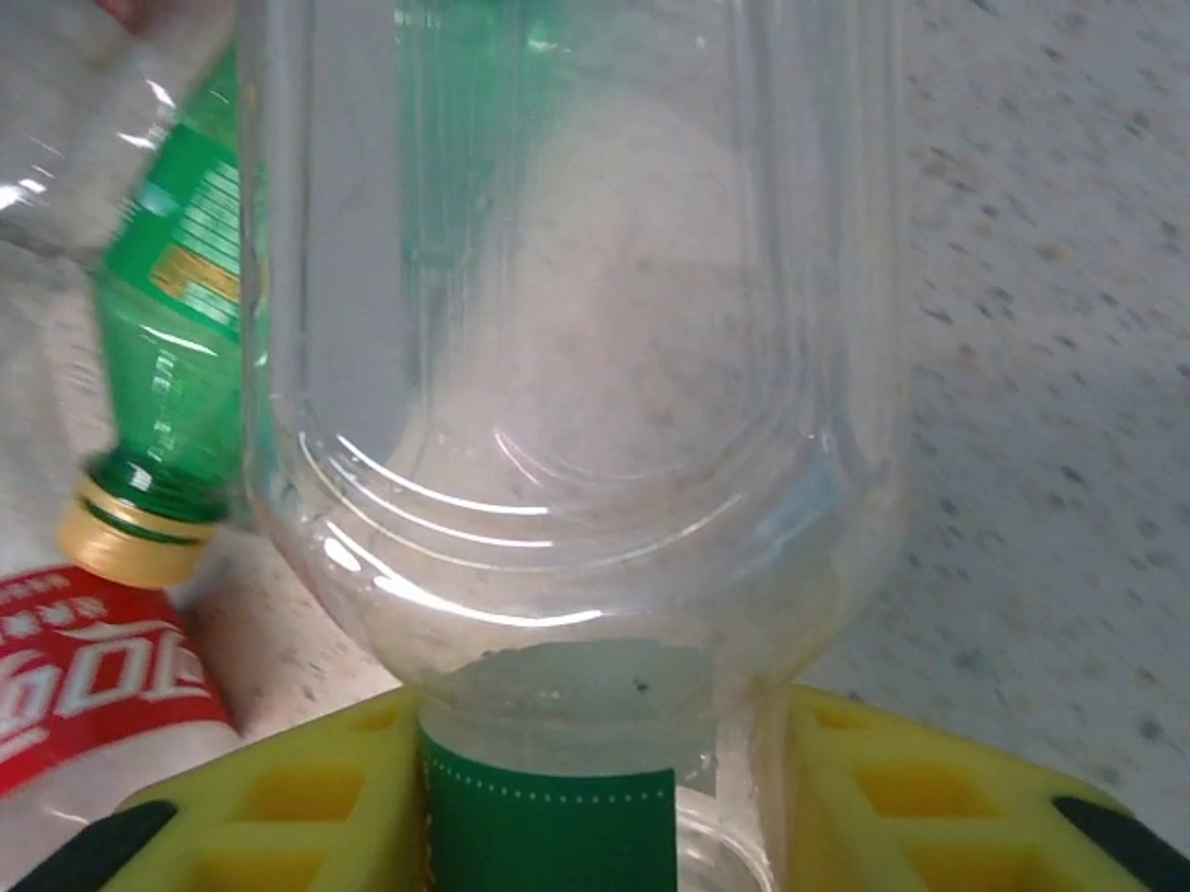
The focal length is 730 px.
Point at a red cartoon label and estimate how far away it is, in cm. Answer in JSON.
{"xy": [101, 668], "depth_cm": 15.3}
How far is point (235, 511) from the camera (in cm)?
19.8
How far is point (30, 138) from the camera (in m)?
0.168
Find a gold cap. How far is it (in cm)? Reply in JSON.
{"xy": [108, 552], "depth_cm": 15.7}
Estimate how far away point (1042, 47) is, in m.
0.142
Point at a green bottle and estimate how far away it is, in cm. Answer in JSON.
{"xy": [155, 493], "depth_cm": 15.9}
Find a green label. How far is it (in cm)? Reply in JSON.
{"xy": [175, 251], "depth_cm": 13.5}
